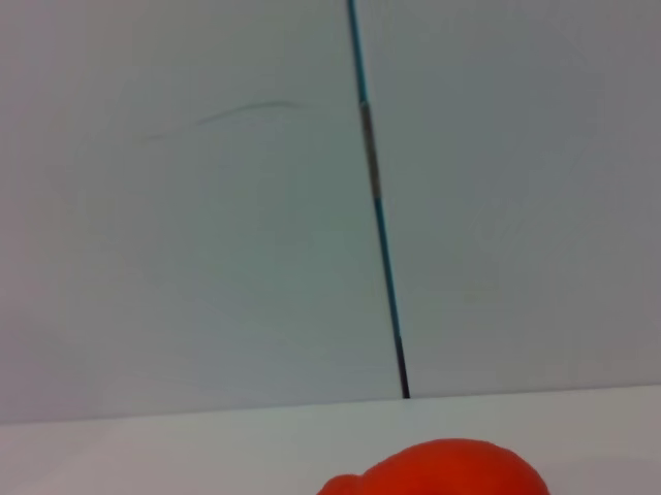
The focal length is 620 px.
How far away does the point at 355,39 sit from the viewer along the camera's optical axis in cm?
35.1

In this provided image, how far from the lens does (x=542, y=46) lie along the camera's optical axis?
0.337m

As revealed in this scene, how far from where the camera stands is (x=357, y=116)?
14.57 inches

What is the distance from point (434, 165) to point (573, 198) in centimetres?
8.4

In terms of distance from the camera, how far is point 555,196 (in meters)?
0.373

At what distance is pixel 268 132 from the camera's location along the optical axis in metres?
0.385

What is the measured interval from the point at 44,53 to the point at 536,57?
11.37 inches

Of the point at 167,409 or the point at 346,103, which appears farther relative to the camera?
the point at 167,409

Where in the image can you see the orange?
(439,471)

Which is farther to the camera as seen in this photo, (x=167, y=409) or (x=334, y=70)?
(x=167, y=409)

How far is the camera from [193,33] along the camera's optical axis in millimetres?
367

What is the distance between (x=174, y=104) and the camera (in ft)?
1.273

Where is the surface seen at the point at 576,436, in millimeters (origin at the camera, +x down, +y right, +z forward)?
(117, 149, 393)

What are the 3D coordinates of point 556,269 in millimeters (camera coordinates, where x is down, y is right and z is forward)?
(13, 138, 398)

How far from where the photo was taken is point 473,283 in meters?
0.410

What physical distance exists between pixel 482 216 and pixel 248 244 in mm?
157

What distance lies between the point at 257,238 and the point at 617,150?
228mm
